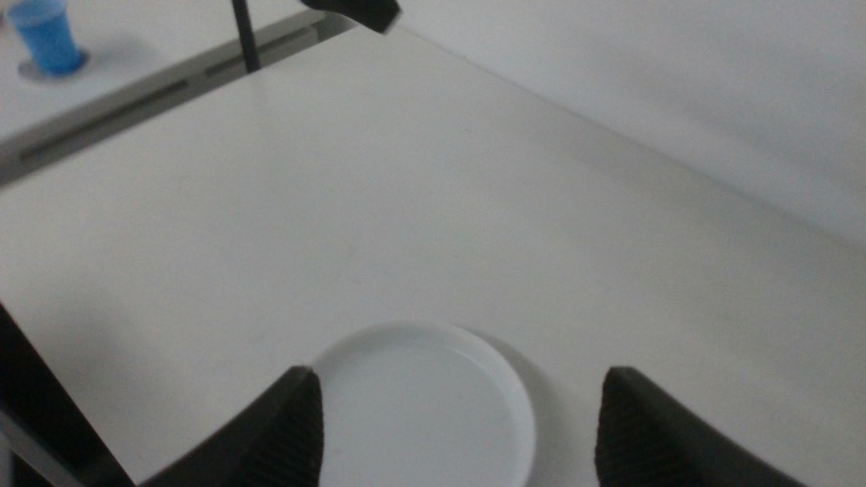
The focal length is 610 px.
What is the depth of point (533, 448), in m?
0.448
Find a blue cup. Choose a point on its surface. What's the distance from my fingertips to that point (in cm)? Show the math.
Where the fingertips would meet: at (467, 405), depth: about 11.9 cm
Blue cup: at (41, 34), depth: about 79.0 cm
Forward = object depth - fingertip depth = 79.0 - 11.9 = 67.1 cm
Right of the fingertips: about -51.1 cm
Down from the fingertips: about -29.9 cm
Distance = sqrt(forward^2 + right^2 + down^2) = sqrt(67.1^2 + (-51.1)^2 + (-29.9)^2) = 89.5 cm
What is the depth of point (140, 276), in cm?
58.9
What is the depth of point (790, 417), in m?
0.470
